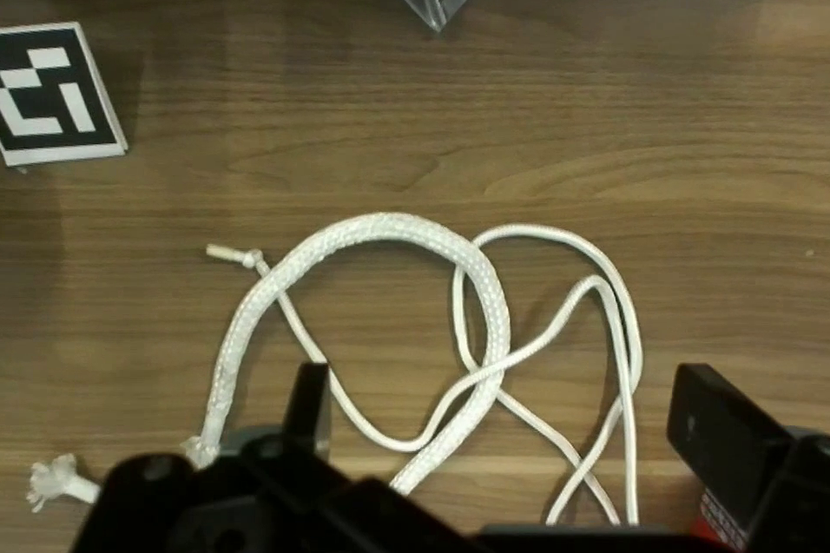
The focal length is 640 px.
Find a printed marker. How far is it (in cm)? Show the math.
Position in the image: (33, 95)
Opposite edges: (8, 27), (61, 160)
Apparent span = √((61 - 8)² + (160 - 27)²) = 143 px
True span ≈ 6.7 cm
Distance from the camera = focal length × true span / apparent span = 640 × 6.7 / 143 = 30.0 cm
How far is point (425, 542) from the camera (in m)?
0.084
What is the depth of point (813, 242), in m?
0.364
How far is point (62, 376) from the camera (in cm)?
38.7
